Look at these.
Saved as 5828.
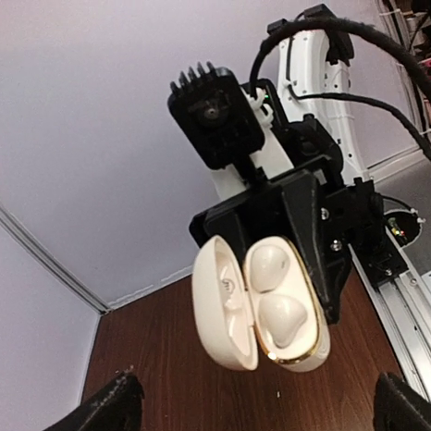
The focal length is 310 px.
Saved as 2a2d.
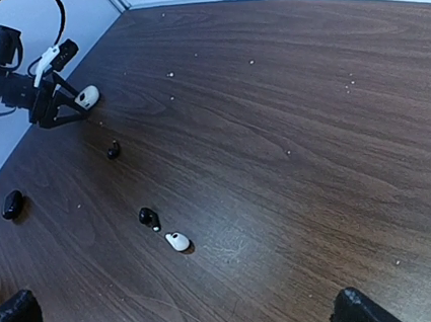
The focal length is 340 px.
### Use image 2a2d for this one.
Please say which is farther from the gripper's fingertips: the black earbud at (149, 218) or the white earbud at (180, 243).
The black earbud

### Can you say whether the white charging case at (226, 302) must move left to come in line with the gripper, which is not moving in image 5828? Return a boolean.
False

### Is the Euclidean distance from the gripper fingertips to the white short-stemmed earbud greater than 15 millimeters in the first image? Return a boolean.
True

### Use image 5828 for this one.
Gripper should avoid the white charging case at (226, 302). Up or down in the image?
Down

